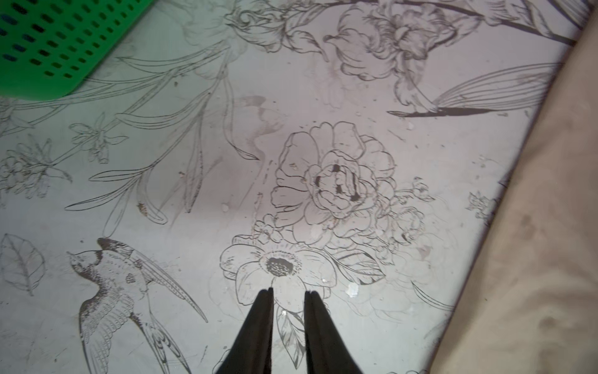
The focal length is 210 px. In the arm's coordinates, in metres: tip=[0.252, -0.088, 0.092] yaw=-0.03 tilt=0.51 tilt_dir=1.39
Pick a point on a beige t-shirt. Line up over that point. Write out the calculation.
Beige t-shirt: at (533, 243)
Where the gripper would land: (281, 249)
Error right in the image ~ 0.221 m
Error up in the image ~ 0.005 m
Image right, in the arm's axes = (cos(yaw), sin(yaw)) = (cos(-0.03), sin(-0.03)) = (1.000, -0.030)
Image up, in the arm's axes = (-sin(yaw), cos(yaw)) = (0.030, 1.000)
Move = error right * image right + error up * image up = 0.221 * (1.000, -0.030) + 0.005 * (0.030, 1.000) = (0.221, -0.002) m
Goal = tip + move = (0.252, -0.088) + (0.221, -0.002) = (0.473, -0.090) m
Distance to move = sqrt(0.221**2 + (-0.002)**2) = 0.221 m
Already lined up (within 0.02 m)? 0.221 >= 0.02, so no
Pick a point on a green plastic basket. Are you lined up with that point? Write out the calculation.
Green plastic basket: at (48, 48)
Where the gripper would land: (281, 249)
Error right in the image ~ -0.145 m
Error up in the image ~ 0.130 m
Image right, in the arm's axes = (cos(yaw), sin(yaw)) = (cos(-0.03), sin(-0.03)) = (1.000, -0.030)
Image up, in the arm's axes = (-sin(yaw), cos(yaw)) = (0.030, 1.000)
Move = error right * image right + error up * image up = -0.145 * (1.000, -0.030) + 0.130 * (0.030, 1.000) = (-0.141, 0.134) m
Goal = tip + move = (0.252, -0.088) + (-0.141, 0.134) = (0.111, 0.046) m
Distance to move = sqrt((-0.141)**2 + 0.134**2) = 0.195 m
Lined up (within 0.02 m)? 0.195 >= 0.02, so no
